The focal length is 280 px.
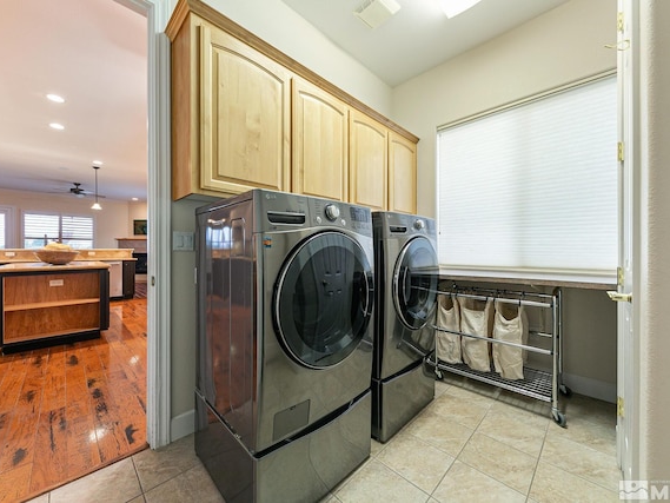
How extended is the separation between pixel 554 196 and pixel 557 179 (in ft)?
0.40

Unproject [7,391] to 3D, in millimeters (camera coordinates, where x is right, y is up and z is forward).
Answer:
(-2419, -1034, 1992)

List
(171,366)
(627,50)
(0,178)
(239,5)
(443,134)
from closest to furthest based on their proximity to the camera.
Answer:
1. (627,50)
2. (171,366)
3. (239,5)
4. (443,134)
5. (0,178)

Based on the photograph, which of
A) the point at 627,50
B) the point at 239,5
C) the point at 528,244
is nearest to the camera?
the point at 627,50

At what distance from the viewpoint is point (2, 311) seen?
2684 millimetres

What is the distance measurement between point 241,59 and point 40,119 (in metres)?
3.72

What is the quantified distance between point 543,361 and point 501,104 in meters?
2.11

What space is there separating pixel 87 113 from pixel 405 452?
15.2ft

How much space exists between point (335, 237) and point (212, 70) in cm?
101

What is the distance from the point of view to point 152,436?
4.89ft

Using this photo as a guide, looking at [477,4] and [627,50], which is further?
[477,4]

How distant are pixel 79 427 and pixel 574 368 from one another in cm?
336

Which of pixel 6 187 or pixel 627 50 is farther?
pixel 6 187

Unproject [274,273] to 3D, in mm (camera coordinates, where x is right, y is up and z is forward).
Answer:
(-219, -81, 1015)

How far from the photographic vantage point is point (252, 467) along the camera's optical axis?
3.36 ft

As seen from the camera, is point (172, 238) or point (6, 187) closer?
point (172, 238)

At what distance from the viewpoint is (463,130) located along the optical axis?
8.73 feet

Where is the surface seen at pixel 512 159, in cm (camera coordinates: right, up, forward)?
(147, 76, 241)

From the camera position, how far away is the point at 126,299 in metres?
5.50

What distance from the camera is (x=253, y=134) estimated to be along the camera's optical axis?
4.90ft

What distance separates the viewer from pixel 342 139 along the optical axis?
207 cm

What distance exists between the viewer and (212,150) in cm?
133

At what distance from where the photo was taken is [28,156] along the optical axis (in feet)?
14.9
